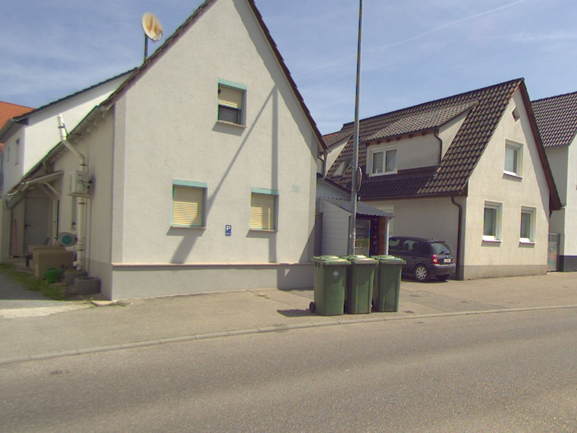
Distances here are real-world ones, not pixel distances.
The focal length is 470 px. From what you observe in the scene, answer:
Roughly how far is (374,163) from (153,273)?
13.1m

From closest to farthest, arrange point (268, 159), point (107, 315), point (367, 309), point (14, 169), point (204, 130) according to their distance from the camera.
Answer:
point (107, 315)
point (367, 309)
point (204, 130)
point (268, 159)
point (14, 169)

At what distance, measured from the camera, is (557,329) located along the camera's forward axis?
7.09 meters

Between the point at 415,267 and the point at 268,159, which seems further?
the point at 415,267

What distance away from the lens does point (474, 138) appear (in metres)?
16.8

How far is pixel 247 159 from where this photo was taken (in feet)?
37.2

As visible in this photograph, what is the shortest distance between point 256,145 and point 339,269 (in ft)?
13.8

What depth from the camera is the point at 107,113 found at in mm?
10098

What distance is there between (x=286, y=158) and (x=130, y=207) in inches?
154

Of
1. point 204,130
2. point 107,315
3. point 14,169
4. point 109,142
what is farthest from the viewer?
point 14,169

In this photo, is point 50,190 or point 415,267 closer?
point 415,267

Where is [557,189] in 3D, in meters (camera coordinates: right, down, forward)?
(13.01, -1.25, 21.30)

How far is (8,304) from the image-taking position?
8.57 meters

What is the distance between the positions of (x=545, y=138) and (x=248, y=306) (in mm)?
19322

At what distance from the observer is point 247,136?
11375 millimetres

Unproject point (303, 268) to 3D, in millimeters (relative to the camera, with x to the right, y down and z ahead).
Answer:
(412, 1304, 12084)

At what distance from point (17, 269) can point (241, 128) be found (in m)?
7.00

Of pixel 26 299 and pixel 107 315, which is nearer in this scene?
pixel 107 315

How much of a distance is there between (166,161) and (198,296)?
288 centimetres

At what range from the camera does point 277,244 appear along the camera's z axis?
1181cm

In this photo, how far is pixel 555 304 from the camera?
31.7ft

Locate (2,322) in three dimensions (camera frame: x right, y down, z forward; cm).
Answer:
(-414, 150, 728)

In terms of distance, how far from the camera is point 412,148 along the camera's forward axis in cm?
1847
